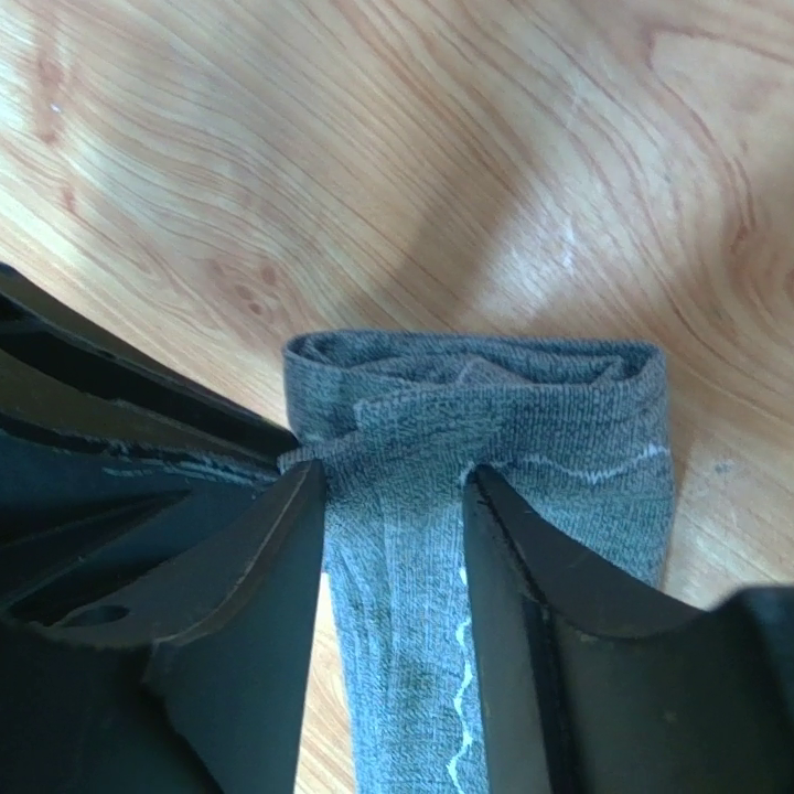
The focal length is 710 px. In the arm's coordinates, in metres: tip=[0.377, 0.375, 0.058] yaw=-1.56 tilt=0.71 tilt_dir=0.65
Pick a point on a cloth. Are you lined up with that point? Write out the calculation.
Cloth: at (418, 406)
Spot straight below the gripper: (389, 476)
Offset right in the picture ≈ 0.009 m
Offset up in the picture ≈ 0.018 m
Picture right, in the arm's axes = (cos(yaw), sin(yaw)) = (cos(-1.56), sin(-1.56)) = (0.011, -1.000)
Picture up, in the arm's axes = (-sin(yaw), cos(yaw)) = (1.000, 0.011)
Move = offset right · picture right + offset up · picture up = 0.009 · (0.011, -1.000) + 0.018 · (1.000, 0.011) = (0.018, -0.009) m
Target = tip + move = (0.377, 0.375) + (0.018, -0.009) = (0.395, 0.366) m
Distance to move = √(0.018² + (-0.009)²) = 0.02012 m
Lined up (within 0.02 m)? 0.02012 ≥ 0.02, so no
